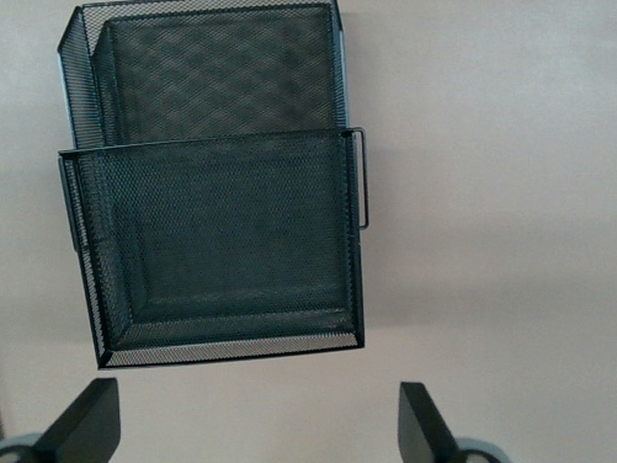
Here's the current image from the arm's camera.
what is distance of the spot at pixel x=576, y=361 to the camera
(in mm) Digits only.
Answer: 628
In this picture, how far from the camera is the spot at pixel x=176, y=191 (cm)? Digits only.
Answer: 53.9
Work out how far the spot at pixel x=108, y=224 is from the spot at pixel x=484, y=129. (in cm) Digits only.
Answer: 42.7
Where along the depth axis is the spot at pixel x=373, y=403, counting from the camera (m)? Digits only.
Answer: 0.627
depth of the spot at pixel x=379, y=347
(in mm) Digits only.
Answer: 609
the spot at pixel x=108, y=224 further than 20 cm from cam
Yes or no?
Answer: Yes.
